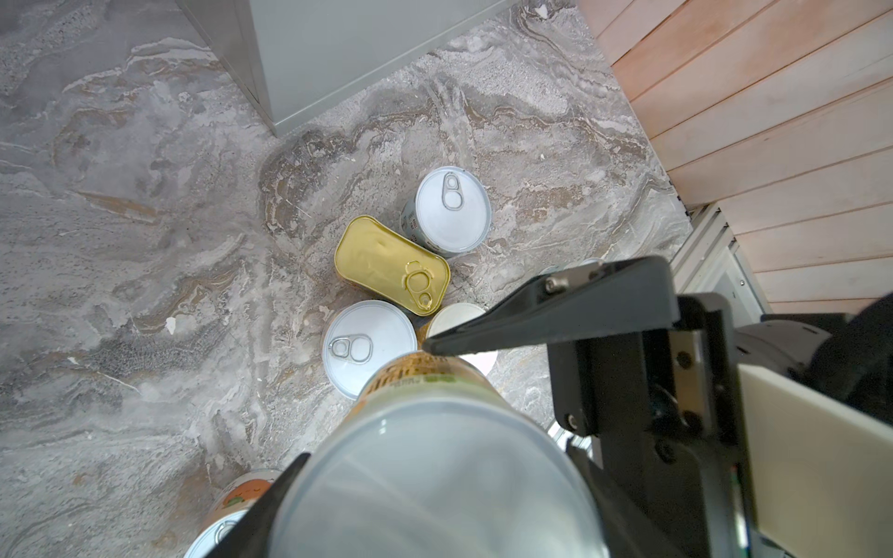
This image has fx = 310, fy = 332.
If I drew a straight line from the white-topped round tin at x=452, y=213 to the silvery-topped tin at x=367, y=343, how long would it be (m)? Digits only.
0.131

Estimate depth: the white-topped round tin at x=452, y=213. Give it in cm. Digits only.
28.6

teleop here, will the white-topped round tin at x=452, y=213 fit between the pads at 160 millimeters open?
yes

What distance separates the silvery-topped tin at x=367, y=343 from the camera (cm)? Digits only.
25.1

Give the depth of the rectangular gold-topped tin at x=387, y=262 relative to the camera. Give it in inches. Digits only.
10.8

